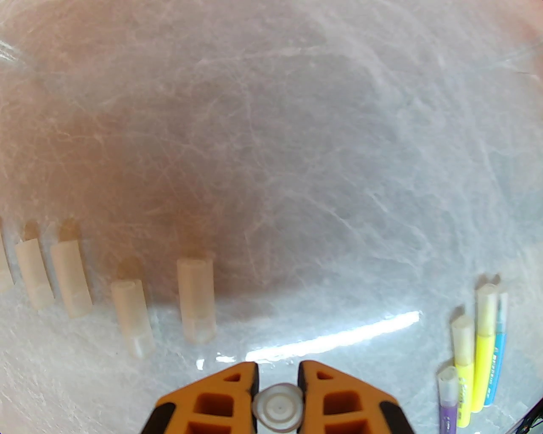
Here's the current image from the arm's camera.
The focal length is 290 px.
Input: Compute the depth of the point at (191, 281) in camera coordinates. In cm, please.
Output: approx. 11.4 cm
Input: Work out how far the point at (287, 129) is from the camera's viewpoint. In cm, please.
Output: approx. 11.9 cm
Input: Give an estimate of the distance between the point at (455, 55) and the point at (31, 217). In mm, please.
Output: approx. 267 mm
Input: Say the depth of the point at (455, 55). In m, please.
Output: approx. 0.122 m
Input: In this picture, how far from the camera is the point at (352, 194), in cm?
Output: approx. 12.6 cm
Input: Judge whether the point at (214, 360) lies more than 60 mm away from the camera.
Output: yes
